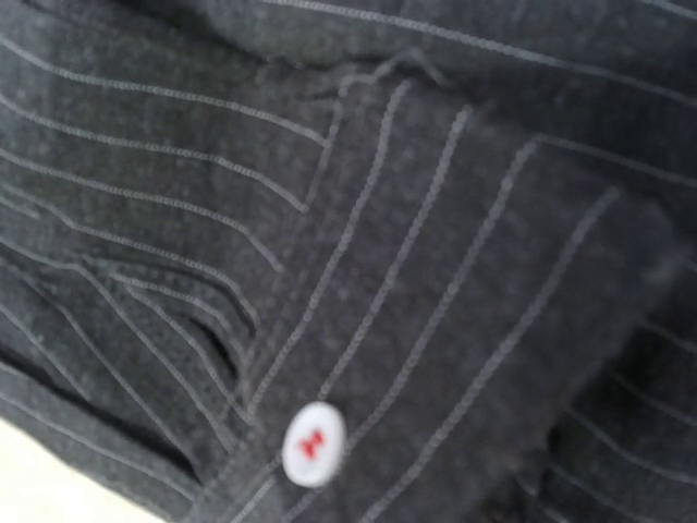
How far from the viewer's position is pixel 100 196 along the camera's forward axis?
138 millimetres

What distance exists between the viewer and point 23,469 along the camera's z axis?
0.590ft

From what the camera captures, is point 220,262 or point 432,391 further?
point 220,262

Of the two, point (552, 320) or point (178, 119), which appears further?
point (178, 119)

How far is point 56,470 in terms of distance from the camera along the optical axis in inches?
6.73

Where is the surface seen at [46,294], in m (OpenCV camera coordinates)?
(-0.086, 0.009, 0.149)

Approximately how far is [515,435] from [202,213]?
89 millimetres

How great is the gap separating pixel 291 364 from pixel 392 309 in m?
0.026

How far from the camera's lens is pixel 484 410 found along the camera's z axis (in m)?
0.085

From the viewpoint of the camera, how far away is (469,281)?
9.1cm

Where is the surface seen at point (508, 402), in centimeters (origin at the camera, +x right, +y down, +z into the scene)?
(2.6, 2.2, 8.3)

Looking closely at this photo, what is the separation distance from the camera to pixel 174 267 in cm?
13.8

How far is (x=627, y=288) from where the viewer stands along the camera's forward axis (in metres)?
0.078

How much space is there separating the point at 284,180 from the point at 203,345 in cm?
4.8

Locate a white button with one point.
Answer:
(313, 444)

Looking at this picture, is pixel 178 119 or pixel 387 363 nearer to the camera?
pixel 387 363

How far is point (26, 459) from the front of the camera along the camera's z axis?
17.6 centimetres
